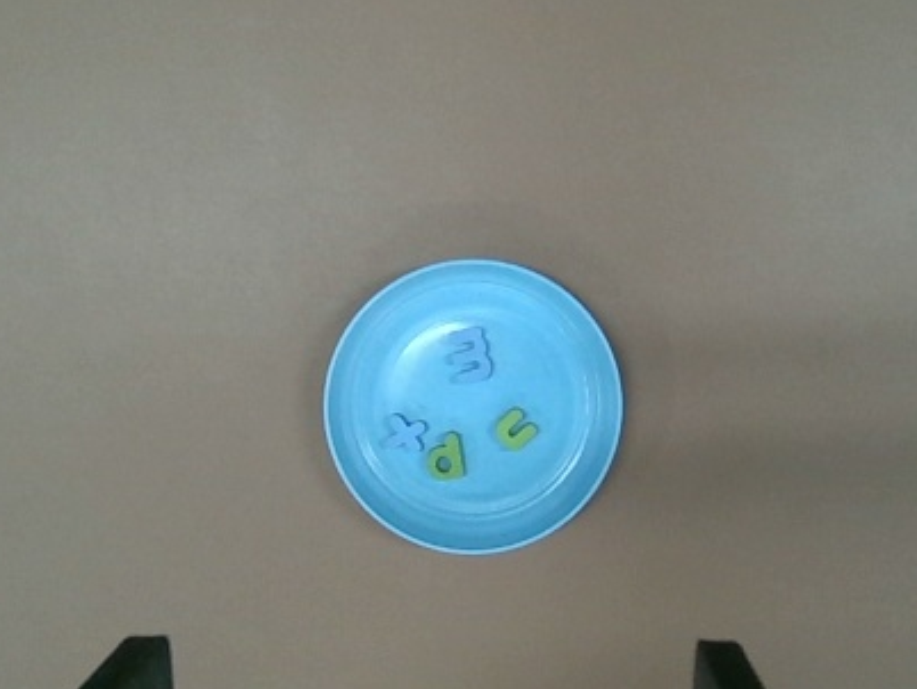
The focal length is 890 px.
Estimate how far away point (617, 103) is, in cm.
60.3
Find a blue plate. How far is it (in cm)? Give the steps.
Pixel: (473, 391)
Endpoints: (325, 407), (621, 407)
Size in the image = 621 - 325 = 296 px
Actual size ≈ 20.0 cm
Depth = focal length × actual size / size in the image = 890 × 20.0 / 296 = 60.1 cm
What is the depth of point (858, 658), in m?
0.643
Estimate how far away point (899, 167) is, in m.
0.610
